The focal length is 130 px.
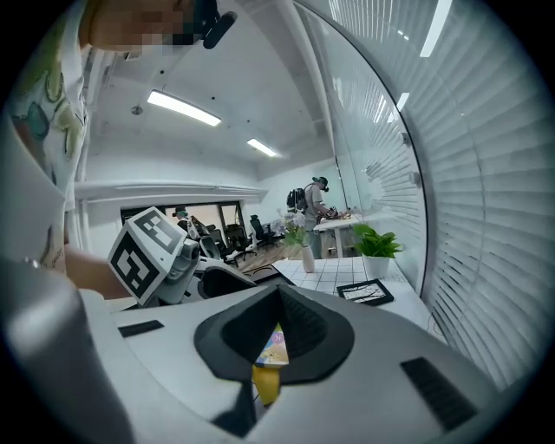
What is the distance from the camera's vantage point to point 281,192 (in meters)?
4.557

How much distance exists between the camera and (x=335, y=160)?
12.022 ft

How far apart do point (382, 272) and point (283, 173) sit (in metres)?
4.474

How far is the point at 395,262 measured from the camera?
1.447ft

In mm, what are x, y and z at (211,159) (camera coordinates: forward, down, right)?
(3136, -1651, -1826)

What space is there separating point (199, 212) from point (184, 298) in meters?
3.768

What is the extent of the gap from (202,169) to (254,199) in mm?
2255

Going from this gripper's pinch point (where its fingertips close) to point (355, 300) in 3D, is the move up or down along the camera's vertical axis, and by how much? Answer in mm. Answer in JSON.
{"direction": "down", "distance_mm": 183}

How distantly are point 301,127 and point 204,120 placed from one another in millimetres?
2713

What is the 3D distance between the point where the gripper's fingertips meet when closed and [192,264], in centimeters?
12.0

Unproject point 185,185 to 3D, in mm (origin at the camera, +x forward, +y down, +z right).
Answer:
(2299, -731, -1908)

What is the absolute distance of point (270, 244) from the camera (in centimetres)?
439.8

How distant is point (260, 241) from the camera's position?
4.385m

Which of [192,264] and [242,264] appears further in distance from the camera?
[242,264]

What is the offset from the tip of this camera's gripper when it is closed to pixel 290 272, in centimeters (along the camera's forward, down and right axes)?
(52.6, 20.7, 6.8)

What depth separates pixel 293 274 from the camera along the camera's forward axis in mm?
606

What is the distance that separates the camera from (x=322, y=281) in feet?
1.612

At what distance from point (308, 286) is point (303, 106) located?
360.7 cm

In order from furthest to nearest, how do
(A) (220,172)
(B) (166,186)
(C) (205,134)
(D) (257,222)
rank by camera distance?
(D) (257,222) > (A) (220,172) > (C) (205,134) > (B) (166,186)

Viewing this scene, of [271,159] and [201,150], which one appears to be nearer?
[201,150]

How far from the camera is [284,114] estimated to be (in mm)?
2701

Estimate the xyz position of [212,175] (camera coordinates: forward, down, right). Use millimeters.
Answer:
(3136, -1194, -1753)

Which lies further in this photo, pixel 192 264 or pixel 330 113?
pixel 330 113

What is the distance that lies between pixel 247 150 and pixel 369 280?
174.01 inches

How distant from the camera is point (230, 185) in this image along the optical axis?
3368 mm

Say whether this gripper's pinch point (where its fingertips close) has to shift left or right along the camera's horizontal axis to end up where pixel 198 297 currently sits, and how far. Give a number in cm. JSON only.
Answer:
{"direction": "left", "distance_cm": 8.4}

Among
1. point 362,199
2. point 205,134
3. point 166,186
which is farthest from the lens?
point 205,134
